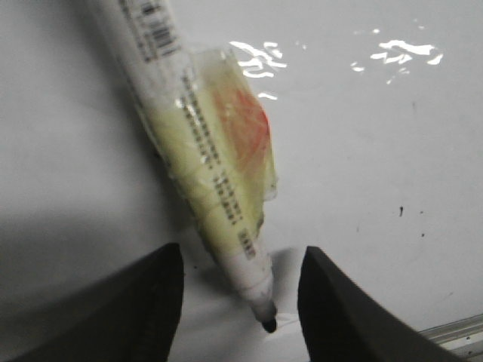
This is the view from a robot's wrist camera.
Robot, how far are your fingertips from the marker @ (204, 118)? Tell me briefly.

Approximately 6.0 cm.

